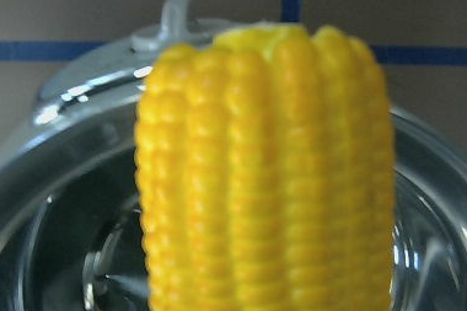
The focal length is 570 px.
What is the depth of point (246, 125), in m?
0.090
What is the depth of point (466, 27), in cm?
29.6
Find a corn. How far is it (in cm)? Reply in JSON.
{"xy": [264, 151], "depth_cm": 9.0}
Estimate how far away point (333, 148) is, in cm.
9.3
